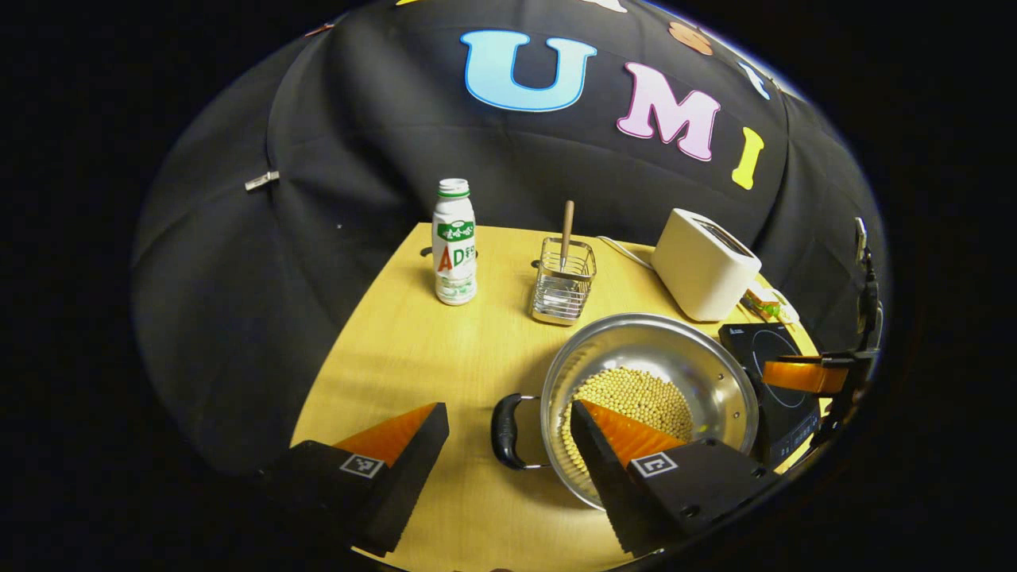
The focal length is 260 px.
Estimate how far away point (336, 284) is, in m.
0.61
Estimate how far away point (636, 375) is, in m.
0.29
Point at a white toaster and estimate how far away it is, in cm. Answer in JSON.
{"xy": [708, 267], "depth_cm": 35.5}
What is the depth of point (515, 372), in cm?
30.0
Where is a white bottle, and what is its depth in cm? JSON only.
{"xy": [454, 223], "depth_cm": 29.5}
